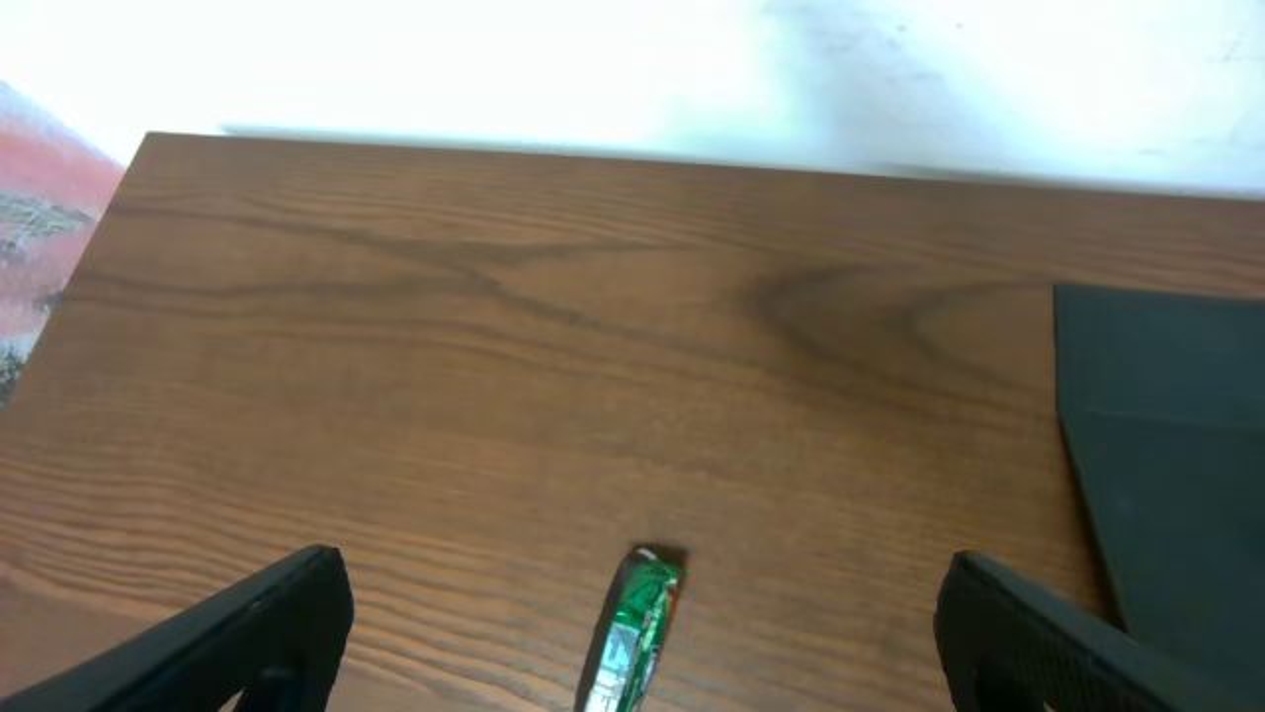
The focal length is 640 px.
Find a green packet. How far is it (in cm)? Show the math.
Location: (633, 637)
Opposite edges: (599, 623), (663, 643)
Size in pixels = √((663 − 599)² + (643 − 623)²) = 67 px
True size ≈ 3.5 cm
Distance from the camera = focal length × true size ÷ size in pixels = 640 × 3.5 ÷ 67 = 33.4 cm
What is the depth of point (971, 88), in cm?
37.1
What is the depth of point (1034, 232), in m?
0.390
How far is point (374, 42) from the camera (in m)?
0.431
